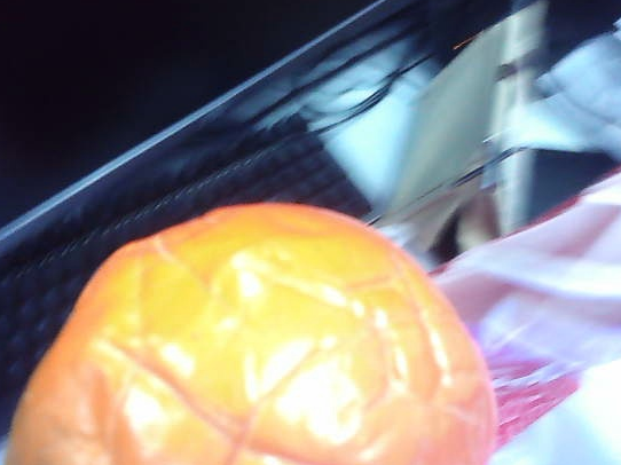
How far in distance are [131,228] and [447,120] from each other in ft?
0.985

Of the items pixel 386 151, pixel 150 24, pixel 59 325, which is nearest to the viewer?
pixel 150 24

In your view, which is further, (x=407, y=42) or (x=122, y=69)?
(x=407, y=42)

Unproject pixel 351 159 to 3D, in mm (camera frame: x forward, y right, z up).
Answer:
(550, 43, 77)

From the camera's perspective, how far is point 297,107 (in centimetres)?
55.5

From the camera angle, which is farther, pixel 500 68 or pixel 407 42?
pixel 407 42

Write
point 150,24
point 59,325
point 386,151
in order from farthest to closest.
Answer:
point 386,151 > point 59,325 > point 150,24

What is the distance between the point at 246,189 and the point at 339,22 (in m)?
0.165

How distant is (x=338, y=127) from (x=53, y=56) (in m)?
0.344

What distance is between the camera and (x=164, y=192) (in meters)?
0.466

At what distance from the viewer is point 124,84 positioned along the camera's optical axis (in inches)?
12.45

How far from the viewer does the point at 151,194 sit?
1.521 ft

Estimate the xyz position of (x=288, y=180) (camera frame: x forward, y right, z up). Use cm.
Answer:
(48.6, -2.1, 4.9)

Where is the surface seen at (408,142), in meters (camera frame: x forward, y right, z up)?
(0.557, 0.105, 0.096)

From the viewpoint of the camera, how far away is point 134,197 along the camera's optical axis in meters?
0.461

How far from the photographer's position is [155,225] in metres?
0.449

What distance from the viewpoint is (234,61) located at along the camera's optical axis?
375mm

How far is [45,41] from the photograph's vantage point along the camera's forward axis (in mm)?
263

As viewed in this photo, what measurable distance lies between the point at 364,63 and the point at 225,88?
283 millimetres

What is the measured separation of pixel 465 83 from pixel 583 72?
0.785 ft

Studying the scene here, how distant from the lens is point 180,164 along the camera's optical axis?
484mm

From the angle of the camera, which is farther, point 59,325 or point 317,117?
point 317,117

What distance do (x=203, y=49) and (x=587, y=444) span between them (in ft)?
1.388
